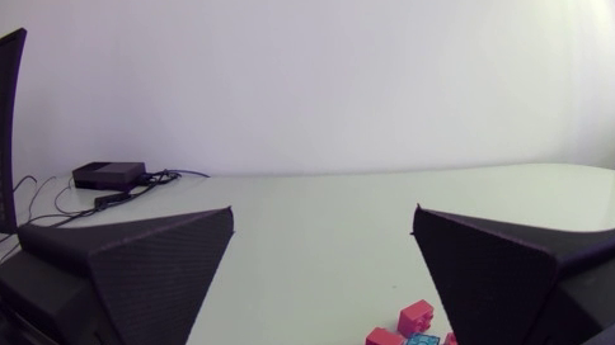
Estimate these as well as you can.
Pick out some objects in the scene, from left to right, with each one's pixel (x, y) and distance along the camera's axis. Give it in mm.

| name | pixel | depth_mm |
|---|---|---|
| black box | [121, 176] | 646 |
| red plastic cube | [417, 317] | 236 |

